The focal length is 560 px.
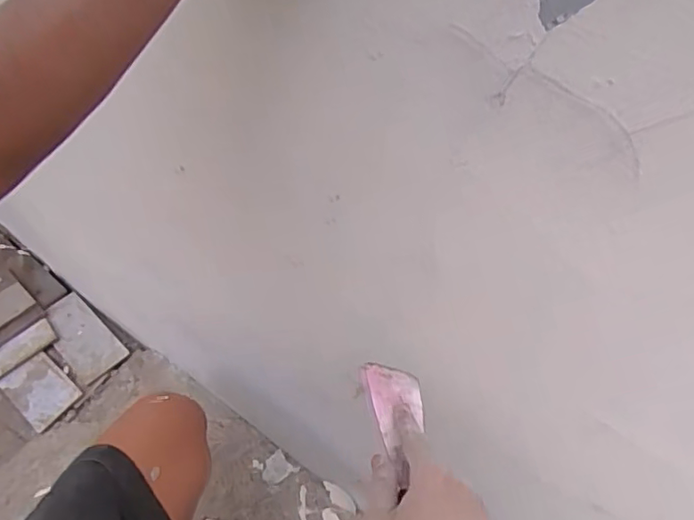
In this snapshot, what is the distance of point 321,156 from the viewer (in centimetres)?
44.0

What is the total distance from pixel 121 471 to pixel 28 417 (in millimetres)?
431

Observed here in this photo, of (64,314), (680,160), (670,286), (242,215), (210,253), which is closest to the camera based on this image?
(680,160)

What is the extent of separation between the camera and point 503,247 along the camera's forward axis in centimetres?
37.4

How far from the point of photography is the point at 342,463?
787mm

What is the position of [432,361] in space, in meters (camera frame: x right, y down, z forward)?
(0.071, 0.084, 0.472)

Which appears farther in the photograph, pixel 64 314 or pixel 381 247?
pixel 64 314

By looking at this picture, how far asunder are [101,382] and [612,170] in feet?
2.925

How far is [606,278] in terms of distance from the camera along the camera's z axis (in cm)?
34.5

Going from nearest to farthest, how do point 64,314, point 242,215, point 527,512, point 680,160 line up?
point 680,160
point 527,512
point 242,215
point 64,314

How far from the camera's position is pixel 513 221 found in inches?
14.06

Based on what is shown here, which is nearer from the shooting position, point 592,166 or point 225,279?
point 592,166

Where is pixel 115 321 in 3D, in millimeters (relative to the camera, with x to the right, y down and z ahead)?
(-419, 112, 1012)

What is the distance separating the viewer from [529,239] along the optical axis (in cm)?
35.7

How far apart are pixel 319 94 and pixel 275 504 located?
64.5 cm

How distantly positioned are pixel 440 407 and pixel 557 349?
13.2 cm

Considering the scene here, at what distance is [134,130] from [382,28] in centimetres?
34.2

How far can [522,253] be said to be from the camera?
366mm

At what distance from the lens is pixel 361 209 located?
1.456ft

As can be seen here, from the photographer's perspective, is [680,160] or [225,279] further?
[225,279]

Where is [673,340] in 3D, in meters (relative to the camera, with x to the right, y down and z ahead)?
(0.199, 0.049, 0.348)

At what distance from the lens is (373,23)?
33.8cm

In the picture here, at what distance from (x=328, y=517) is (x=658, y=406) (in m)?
0.569
